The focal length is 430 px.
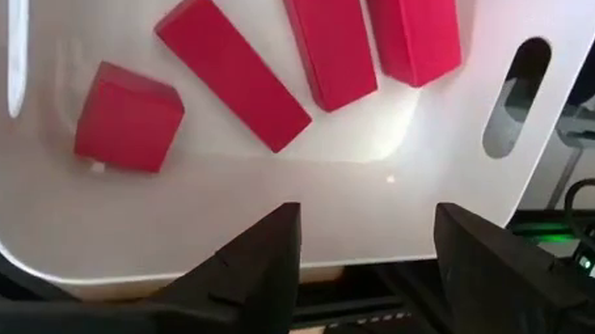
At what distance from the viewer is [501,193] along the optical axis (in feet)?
0.635

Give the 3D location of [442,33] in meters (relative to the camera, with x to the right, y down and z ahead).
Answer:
(0.064, -0.059, 0.182)

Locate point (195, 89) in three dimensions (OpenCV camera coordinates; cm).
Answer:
(-4.4, -3.4, 18.6)

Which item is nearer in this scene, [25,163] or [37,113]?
[25,163]

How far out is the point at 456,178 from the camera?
0.215 m

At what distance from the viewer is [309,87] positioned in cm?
20.3

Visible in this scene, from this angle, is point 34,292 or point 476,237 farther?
point 34,292

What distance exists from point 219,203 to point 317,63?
2.90 inches

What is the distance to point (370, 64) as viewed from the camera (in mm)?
195

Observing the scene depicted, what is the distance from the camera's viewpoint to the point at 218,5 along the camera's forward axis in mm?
175

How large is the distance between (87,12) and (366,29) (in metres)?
0.118

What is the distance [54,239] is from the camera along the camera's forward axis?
12.5 centimetres

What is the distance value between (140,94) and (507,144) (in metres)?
0.160

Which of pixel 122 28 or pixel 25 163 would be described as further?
pixel 122 28

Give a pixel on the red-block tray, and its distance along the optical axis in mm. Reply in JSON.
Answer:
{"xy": [340, 195], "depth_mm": 213}

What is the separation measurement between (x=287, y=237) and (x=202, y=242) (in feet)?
0.242

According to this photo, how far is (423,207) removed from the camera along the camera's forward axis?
0.214 m

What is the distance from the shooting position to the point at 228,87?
0.176 meters
